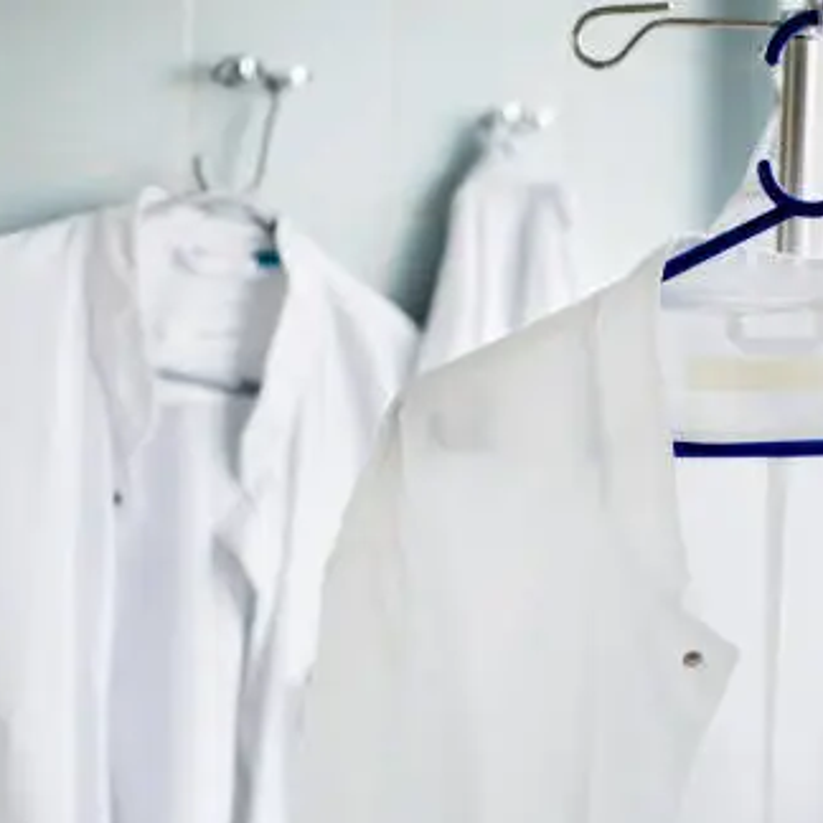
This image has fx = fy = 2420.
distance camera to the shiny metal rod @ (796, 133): 1.26 metres
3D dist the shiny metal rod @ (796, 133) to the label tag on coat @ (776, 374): 0.13 metres
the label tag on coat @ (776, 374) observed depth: 1.27 metres
